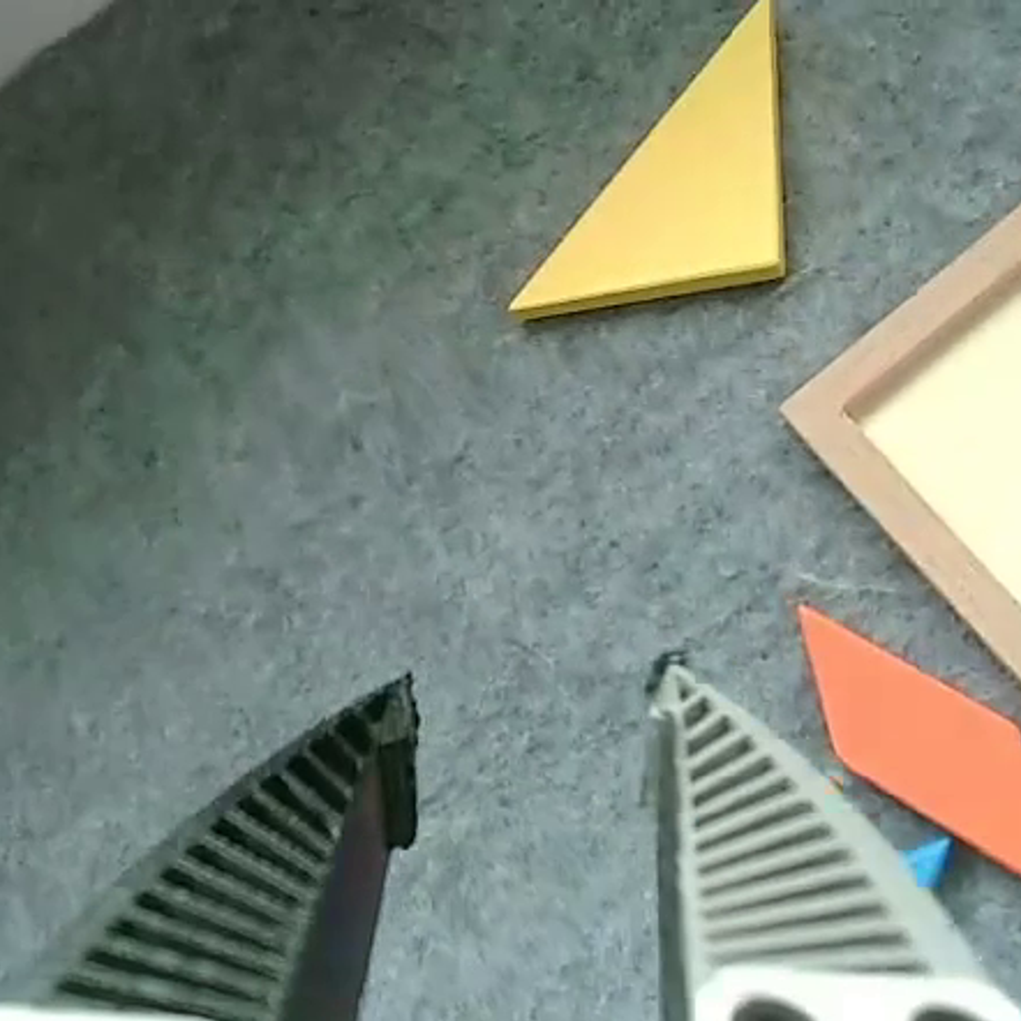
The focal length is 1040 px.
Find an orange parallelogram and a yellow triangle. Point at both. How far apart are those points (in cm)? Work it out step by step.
Orange parallelogram: pixel (938, 744), depth ≈ 21.3 cm
Yellow triangle: pixel (689, 185), depth ≈ 25.4 cm
Difference in the image plane ≈ 13.5 cm
Depth difference = 25.4 - 21.3 = 4.1 cm
Total distance = sqrt(difference in the image plane^2 + depth difference^2) = sqrt(13.5^2 + 4.1^2) = 14.1 cm
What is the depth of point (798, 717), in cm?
23.4
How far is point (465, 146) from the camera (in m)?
0.292
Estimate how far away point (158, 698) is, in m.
0.312
